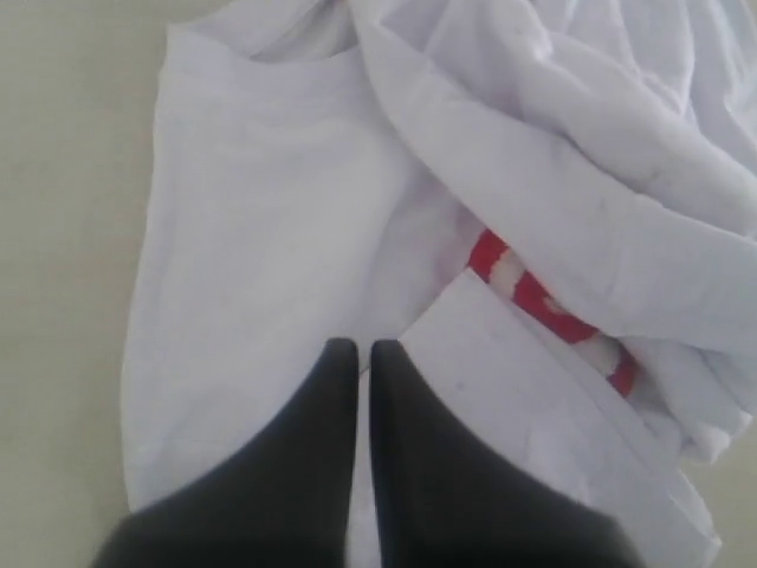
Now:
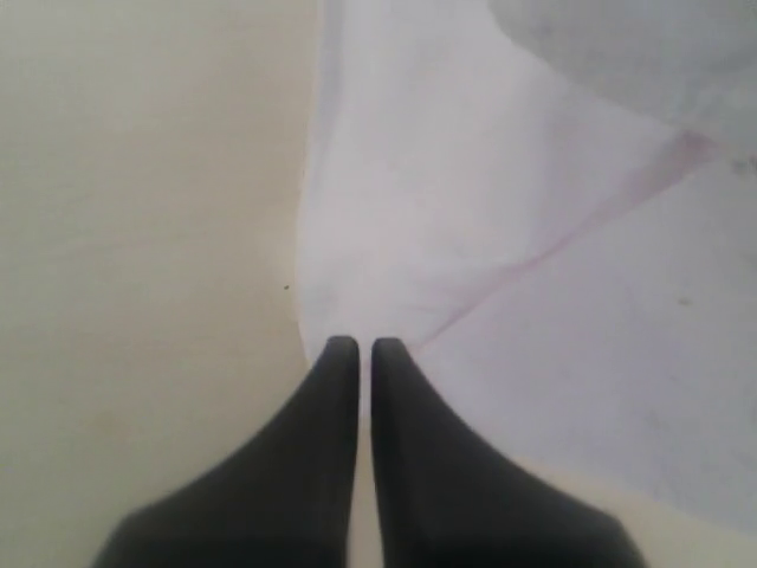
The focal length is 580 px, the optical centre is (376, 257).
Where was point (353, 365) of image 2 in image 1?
on the gripper
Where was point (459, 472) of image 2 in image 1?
on the gripper
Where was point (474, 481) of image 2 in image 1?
on the gripper
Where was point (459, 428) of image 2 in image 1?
on the gripper
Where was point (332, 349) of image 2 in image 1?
on the gripper
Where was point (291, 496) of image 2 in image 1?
on the gripper
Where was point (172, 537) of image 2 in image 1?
on the gripper
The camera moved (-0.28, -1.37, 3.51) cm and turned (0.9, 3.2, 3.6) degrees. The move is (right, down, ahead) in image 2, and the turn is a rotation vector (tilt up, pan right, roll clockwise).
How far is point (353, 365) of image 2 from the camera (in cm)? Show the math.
Match in image 1: it moves with the camera, so can't triangulate
Depth by eye ≈ 10.2 cm
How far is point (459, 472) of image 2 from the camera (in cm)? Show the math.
Match in image 1: it moves with the camera, so can't triangulate
Depth by eye ≈ 6.7 cm
